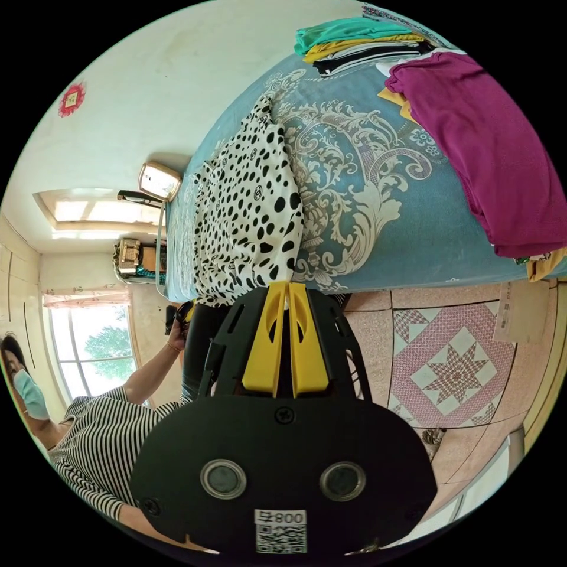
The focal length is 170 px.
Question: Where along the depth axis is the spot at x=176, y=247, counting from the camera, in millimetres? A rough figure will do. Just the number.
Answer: 1329

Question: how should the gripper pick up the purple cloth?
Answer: pinch a folded edge and lift gently

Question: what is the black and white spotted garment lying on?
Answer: it's lying on the bed, on top of the bedspread.

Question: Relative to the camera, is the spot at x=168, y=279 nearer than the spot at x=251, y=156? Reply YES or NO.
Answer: NO

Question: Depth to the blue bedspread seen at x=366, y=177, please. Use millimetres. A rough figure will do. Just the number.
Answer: 260

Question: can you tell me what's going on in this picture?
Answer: a gripper with yellow fingers is reaching toward clothes on a bed in a bright bedroom, while a person in a striped top and a face mask is off to the side.

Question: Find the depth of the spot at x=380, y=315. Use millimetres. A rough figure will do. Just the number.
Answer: 939

